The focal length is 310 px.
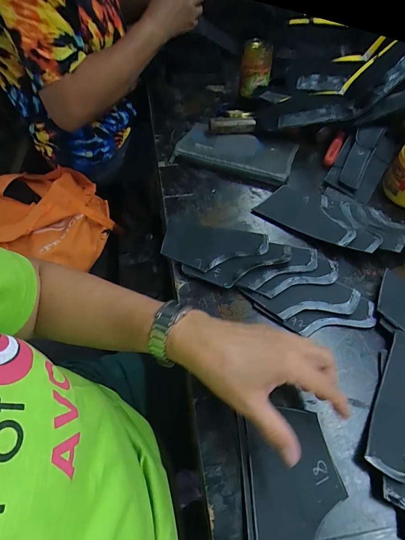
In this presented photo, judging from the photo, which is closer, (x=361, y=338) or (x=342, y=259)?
(x=361, y=338)

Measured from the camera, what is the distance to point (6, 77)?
2.214ft

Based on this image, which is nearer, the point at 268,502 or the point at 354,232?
the point at 268,502

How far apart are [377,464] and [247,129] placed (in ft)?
1.696

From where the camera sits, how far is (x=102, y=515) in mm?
214

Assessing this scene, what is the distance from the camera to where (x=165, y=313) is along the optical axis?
278mm

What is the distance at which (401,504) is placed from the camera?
0.863 ft

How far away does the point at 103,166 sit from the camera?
792mm

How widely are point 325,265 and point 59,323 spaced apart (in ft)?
1.058

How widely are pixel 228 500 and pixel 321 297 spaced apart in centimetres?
23.6

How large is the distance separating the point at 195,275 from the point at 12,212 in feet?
1.807

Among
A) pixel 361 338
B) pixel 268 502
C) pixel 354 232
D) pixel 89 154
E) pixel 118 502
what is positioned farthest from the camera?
pixel 89 154

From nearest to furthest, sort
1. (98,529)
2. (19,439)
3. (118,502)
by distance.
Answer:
(19,439) < (98,529) < (118,502)

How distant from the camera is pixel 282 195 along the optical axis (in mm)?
491

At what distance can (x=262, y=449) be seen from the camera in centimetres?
28.9

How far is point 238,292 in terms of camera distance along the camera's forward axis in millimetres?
392

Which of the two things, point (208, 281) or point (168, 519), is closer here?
point (168, 519)

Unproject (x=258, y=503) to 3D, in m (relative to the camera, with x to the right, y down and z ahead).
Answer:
(0.049, 0.203, 0.267)

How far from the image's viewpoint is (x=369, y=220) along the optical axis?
445 millimetres

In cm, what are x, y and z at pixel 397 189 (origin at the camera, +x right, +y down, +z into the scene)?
(29.6, -12.3, 46.8)

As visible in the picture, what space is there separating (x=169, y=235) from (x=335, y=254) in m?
0.233

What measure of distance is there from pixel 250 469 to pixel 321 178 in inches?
17.28

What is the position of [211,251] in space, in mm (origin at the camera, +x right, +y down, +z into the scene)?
(12, -26, 417)
